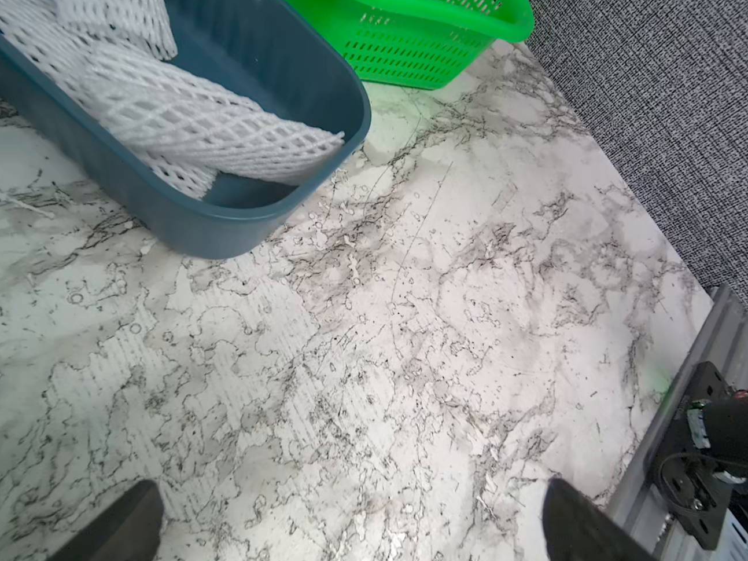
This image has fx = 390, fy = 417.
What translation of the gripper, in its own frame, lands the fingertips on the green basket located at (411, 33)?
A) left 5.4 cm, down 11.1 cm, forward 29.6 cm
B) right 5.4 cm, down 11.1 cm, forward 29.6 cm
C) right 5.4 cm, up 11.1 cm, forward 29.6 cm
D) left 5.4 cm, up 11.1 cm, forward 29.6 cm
C)
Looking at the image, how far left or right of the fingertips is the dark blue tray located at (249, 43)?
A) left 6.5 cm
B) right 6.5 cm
A)
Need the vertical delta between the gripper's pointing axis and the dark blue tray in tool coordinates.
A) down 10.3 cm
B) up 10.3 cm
B)
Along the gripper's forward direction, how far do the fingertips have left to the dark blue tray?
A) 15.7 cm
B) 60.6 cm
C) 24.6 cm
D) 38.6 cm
C)
